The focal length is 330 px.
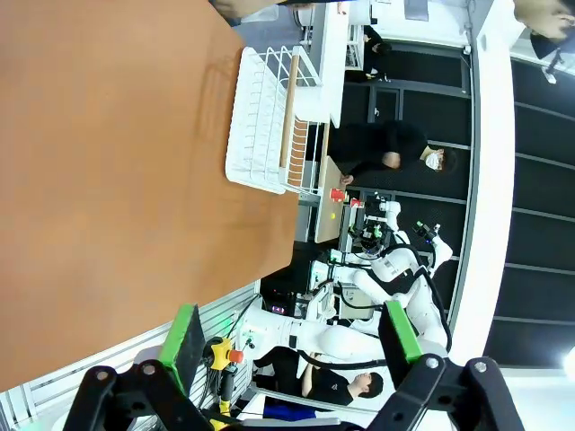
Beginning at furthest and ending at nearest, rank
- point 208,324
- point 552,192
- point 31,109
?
point 552,192, point 208,324, point 31,109

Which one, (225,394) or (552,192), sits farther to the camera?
(552,192)

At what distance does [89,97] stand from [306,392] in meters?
2.563

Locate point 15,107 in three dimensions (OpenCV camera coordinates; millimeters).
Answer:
(-265, -111, 224)

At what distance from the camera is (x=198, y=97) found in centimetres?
54.1

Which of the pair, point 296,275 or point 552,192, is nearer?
point 296,275

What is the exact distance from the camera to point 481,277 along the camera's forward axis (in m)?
4.170

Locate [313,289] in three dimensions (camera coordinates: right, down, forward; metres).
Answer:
(0.182, 0.481, 2.233)

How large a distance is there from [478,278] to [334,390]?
10.012 ft

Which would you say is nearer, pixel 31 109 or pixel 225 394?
pixel 31 109

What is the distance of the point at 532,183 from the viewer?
13.266 ft

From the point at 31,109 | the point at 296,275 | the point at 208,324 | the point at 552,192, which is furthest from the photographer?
the point at 552,192

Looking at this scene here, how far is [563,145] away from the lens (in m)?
3.764

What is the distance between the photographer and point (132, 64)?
1.222ft

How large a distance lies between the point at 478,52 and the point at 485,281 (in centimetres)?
342.0

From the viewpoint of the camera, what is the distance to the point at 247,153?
0.760 m

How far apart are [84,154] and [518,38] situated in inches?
224.50

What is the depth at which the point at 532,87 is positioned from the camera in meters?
3.819

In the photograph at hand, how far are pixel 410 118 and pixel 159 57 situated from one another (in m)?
4.763

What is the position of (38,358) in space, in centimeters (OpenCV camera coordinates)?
(-28.6, 15.9, 27.1)

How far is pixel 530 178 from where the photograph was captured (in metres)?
4.048

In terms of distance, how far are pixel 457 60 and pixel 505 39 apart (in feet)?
2.927

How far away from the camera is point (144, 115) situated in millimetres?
419
